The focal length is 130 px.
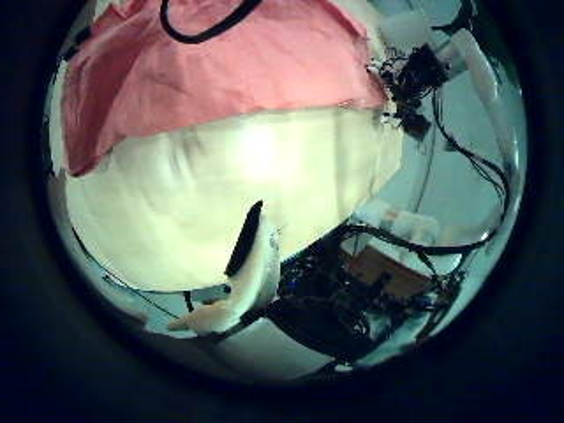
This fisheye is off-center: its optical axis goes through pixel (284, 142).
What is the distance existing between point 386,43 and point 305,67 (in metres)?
0.48

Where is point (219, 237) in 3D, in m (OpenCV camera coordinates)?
(-0.102, 0.149, 0.170)

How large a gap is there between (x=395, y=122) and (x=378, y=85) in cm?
11.5

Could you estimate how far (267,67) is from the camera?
0.15 meters

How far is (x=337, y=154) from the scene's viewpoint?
26.9 cm

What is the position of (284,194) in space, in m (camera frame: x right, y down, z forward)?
(0.001, 0.088, 0.218)

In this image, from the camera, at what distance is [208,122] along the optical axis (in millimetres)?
147

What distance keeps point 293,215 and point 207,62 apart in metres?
0.27

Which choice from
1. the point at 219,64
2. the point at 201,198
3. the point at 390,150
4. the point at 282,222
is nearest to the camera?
the point at 219,64

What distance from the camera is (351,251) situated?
100.8cm

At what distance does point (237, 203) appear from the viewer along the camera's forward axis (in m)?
0.18

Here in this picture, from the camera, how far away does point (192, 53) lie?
0.11m

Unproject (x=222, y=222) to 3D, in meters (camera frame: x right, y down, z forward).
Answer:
(-0.092, 0.121, 0.171)

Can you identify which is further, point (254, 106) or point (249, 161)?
point (249, 161)

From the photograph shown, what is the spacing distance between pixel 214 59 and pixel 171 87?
0.05 m

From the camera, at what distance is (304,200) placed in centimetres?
24.3

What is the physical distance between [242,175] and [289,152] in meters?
0.08

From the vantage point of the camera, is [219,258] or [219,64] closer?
[219,64]

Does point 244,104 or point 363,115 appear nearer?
point 244,104

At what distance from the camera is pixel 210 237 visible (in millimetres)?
163

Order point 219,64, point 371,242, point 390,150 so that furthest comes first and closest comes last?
point 371,242 → point 390,150 → point 219,64

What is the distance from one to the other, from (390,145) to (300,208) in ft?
1.45

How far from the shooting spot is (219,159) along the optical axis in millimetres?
160
